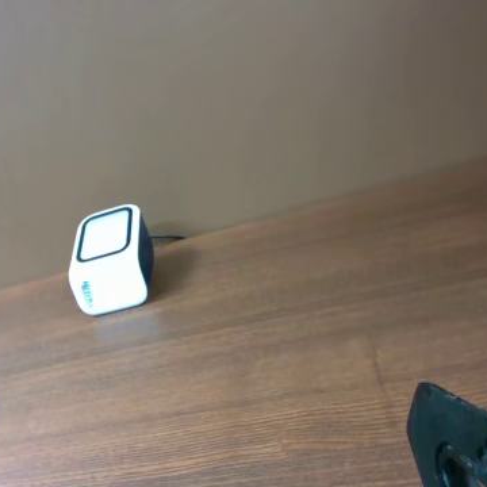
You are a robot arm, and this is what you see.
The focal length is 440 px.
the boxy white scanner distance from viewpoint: 20.3 inches
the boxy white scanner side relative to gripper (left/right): left
